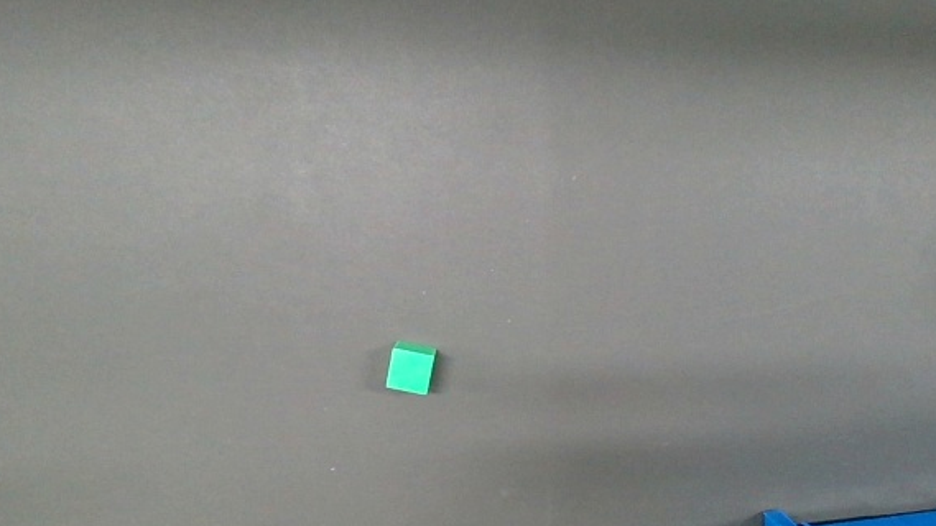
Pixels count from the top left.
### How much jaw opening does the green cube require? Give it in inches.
1.6 inches

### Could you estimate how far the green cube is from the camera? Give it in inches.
22.0 inches

